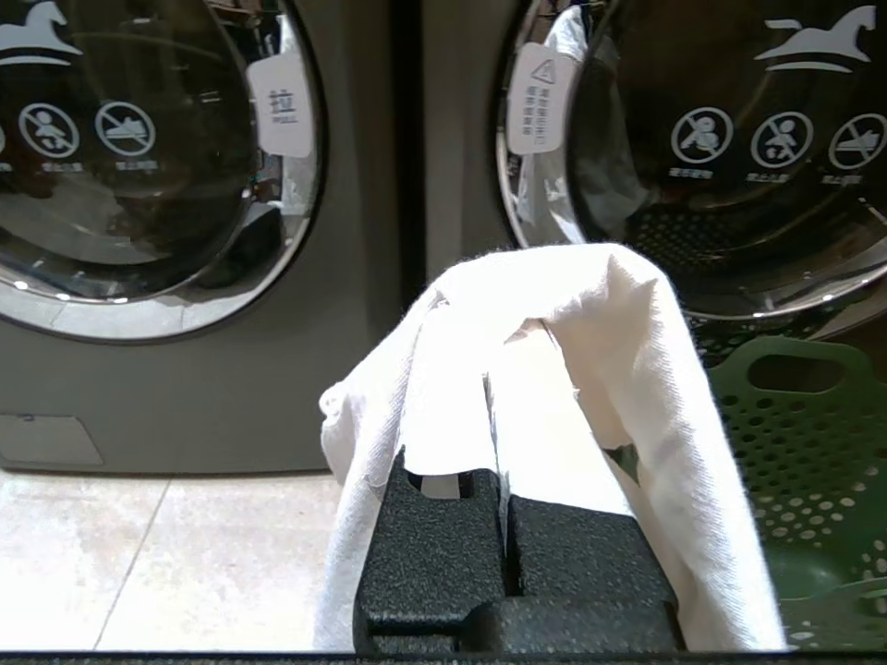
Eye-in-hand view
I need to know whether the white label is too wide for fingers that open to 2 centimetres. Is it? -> yes
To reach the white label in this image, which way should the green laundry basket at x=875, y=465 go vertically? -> up
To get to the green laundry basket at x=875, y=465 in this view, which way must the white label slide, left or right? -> right
